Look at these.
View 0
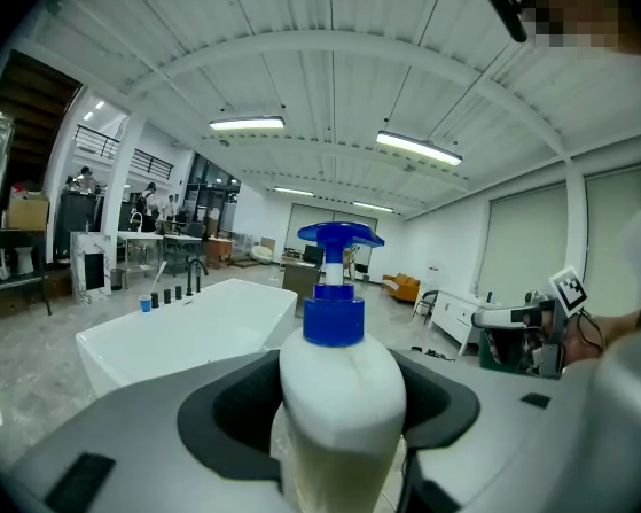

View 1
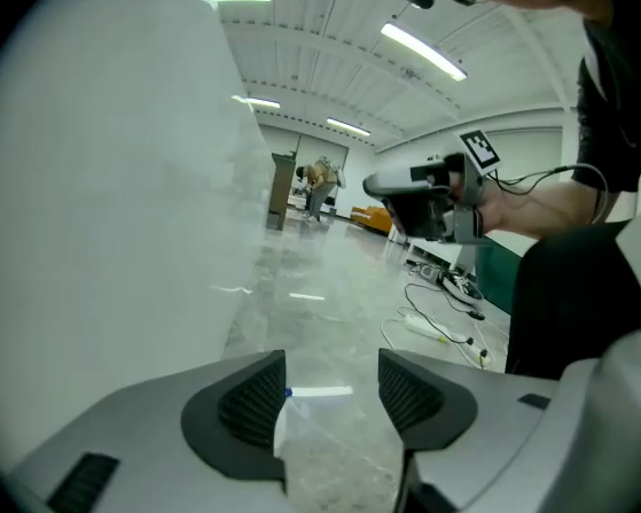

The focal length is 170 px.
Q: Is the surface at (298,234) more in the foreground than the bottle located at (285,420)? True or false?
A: False
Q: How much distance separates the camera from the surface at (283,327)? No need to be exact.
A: 2 ft
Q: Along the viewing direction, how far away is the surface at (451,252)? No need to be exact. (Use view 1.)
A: 7 ft
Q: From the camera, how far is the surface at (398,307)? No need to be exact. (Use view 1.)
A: 3 ft
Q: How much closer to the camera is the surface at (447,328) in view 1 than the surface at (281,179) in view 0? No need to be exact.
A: 13 ft
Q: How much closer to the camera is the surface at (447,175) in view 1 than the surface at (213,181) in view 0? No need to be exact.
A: 18 ft
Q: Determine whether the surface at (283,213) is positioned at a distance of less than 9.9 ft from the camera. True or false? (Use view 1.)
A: True
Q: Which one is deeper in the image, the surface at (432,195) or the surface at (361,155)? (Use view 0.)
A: The surface at (432,195)
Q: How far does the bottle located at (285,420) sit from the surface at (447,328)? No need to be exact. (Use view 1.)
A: 3 ft
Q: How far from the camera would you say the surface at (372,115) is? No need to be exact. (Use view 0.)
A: 6 ft
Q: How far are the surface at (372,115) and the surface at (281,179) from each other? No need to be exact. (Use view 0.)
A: 11 ft
